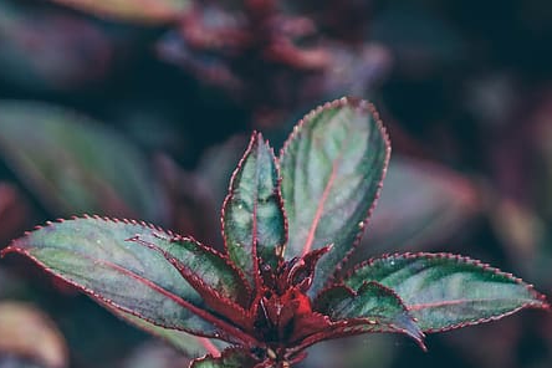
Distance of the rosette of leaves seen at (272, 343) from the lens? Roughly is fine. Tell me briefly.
Approximately 291 millimetres.

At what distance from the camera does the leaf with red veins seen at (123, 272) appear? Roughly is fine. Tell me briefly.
Roughly 289 millimetres from the viewpoint.

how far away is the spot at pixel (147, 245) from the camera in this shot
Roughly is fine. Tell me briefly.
It's about 284 millimetres away.

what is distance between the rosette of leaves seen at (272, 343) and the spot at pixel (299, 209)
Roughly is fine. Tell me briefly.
They're about 35 millimetres apart.

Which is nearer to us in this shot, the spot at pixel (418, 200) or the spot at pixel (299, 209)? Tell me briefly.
The spot at pixel (299, 209) is closest.

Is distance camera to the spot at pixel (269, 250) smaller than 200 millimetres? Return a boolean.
false

